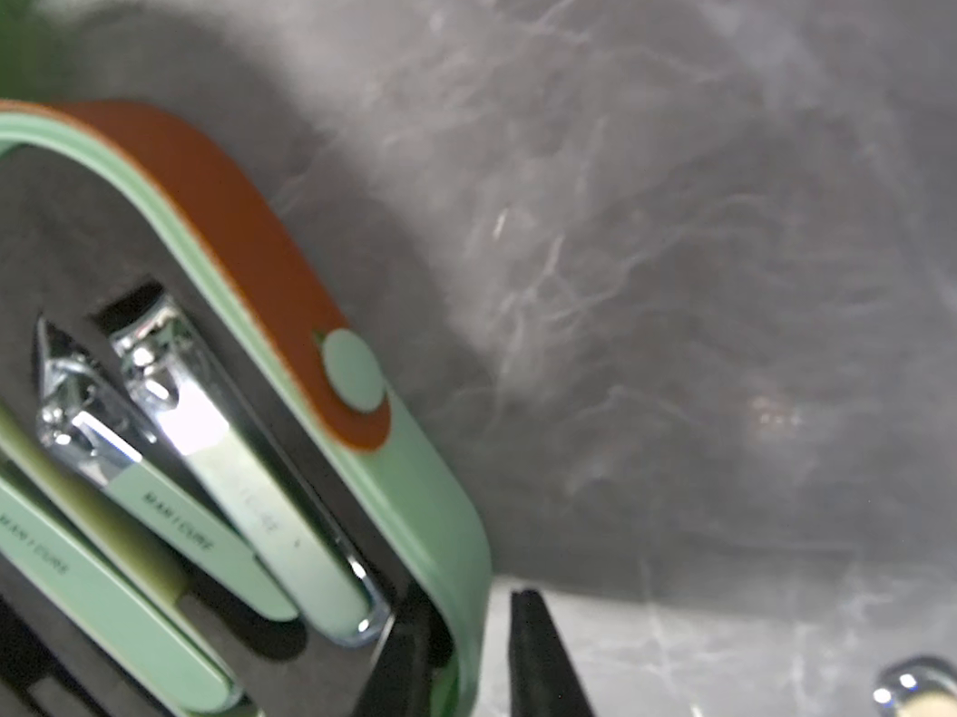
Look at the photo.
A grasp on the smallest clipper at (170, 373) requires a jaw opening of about 1.2 cm.
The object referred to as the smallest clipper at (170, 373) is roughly 5.7 cm long.
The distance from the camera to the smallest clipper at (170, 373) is 8.5 cm.
